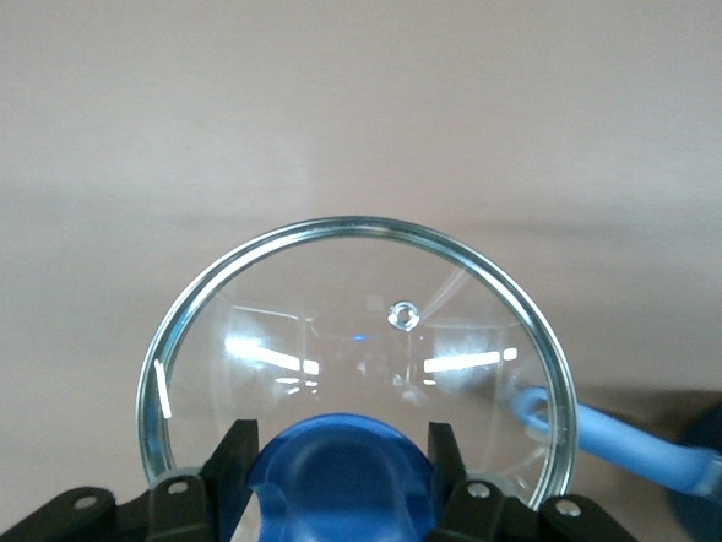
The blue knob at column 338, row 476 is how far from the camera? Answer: Approximately 5.6 inches.
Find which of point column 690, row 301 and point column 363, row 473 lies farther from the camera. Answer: Point column 690, row 301.
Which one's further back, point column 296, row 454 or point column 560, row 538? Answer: Point column 296, row 454.
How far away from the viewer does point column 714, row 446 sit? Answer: Approximately 14.2 inches.
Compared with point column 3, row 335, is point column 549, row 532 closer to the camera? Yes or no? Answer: Yes.
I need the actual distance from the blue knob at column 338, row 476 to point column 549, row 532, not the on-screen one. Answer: Approximately 2.5 inches.
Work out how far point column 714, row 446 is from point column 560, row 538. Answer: Approximately 14.3 inches.
